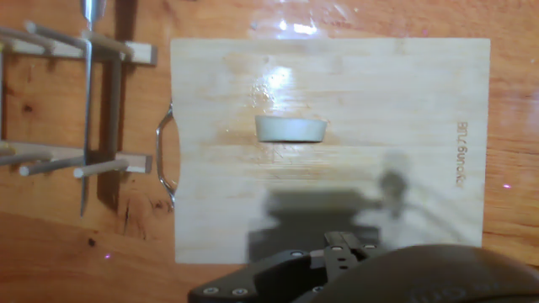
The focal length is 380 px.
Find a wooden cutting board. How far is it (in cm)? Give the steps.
Position in the image: (384, 183)
Edges: (180, 151), (485, 151)
Span in the image = 485 − 180 = 305 px
Physical span ≈ 32.5 cm
Depth = focal length × physical span / span in the image = 380 × 32.5 / 305 = 40.5 cm
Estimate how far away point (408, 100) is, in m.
0.405
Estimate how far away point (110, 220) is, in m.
0.436
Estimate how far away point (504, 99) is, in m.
0.407
